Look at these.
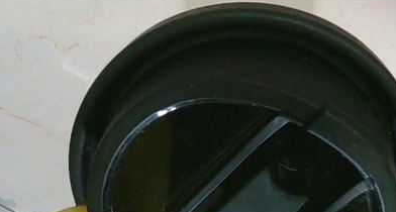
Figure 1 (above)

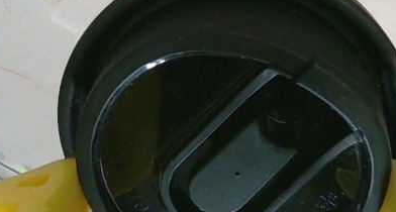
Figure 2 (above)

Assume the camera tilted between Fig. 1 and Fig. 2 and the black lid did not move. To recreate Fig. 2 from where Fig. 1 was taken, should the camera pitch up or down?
Down.
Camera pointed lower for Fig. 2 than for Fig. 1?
Yes.
